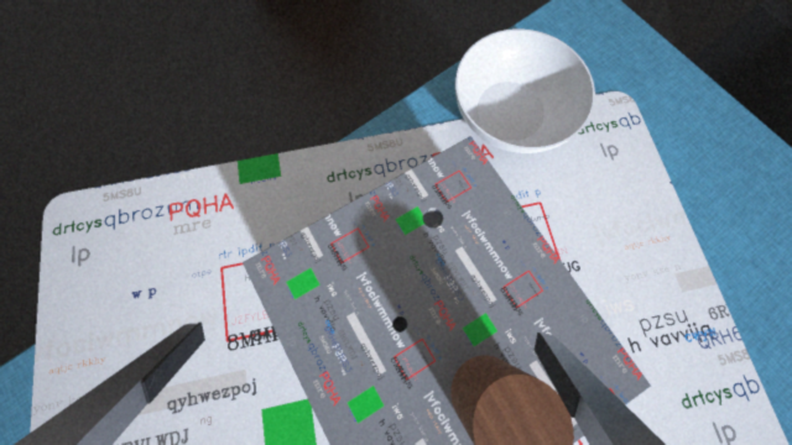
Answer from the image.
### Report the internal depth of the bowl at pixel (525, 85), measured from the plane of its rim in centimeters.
3.3

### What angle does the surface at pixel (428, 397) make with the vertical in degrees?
90

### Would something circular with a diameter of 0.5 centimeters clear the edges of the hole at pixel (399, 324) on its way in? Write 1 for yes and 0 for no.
1

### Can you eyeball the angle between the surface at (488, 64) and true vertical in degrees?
44

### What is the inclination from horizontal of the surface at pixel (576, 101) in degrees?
58

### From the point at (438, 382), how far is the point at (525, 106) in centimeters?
24.3

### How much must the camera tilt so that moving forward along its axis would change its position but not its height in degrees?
76

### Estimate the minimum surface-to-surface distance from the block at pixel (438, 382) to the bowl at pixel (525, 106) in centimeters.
2.8

